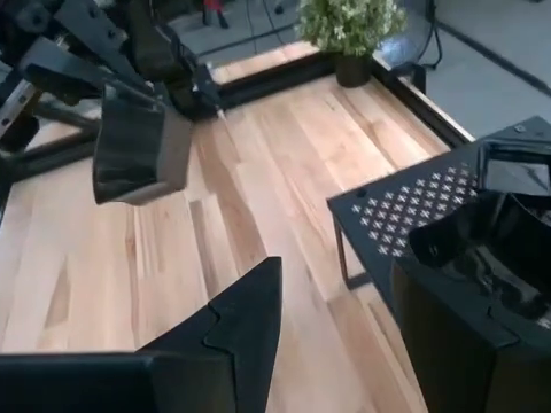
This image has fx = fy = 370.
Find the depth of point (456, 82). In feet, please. 6.7 ft
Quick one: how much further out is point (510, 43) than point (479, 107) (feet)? 1.1 ft
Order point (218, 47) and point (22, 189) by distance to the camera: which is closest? point (22, 189)
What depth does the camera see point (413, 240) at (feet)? 0.8 ft
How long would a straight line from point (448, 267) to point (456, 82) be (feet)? 7.0 ft
